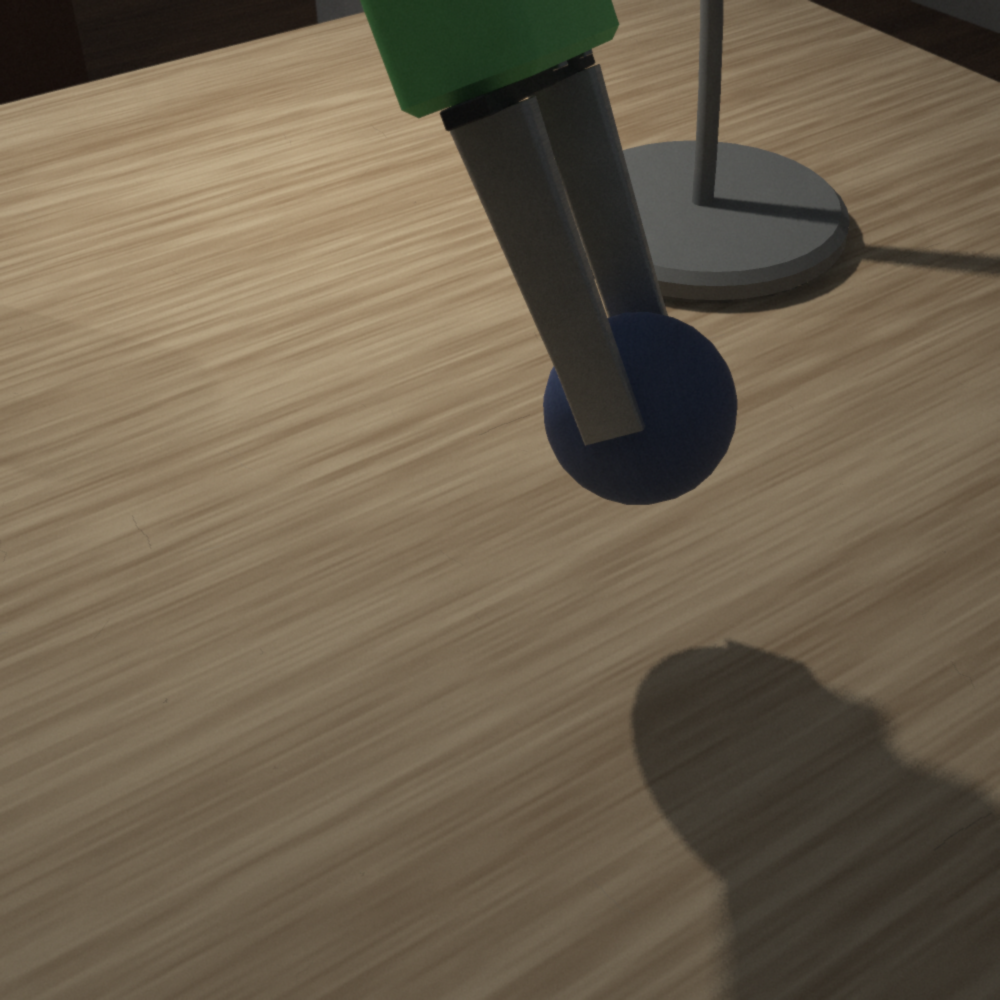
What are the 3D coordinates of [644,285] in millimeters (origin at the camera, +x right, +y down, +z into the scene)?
(52, -77, 497)

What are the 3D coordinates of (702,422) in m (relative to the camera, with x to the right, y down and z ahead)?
(0.066, -0.025, 0.452)

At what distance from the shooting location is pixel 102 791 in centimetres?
46.4

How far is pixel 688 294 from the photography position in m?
0.682

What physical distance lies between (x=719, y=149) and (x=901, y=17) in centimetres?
218.0

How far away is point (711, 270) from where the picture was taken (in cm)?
67.9

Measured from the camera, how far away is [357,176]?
2.618ft

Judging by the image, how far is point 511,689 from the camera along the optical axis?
0.496m

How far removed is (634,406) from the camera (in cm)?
43.9

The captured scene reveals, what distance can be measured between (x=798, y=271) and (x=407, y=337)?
0.644ft

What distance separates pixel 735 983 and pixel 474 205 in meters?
0.482

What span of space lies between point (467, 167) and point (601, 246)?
9.5 centimetres

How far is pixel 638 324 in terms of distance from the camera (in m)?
0.460

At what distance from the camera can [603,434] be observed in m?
0.446

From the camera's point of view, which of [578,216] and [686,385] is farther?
[578,216]

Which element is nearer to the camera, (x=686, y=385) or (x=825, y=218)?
(x=686, y=385)

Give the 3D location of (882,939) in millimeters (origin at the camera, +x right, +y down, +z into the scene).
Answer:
(115, 132, 417)

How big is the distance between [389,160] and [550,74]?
0.379 metres

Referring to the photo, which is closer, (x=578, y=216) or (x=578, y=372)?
(x=578, y=372)

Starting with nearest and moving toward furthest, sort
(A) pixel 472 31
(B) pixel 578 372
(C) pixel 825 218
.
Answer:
(A) pixel 472 31 < (B) pixel 578 372 < (C) pixel 825 218

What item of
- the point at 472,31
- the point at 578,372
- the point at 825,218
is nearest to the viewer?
the point at 472,31

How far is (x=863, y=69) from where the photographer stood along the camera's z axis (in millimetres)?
902

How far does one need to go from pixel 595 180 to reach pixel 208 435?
0.724 feet
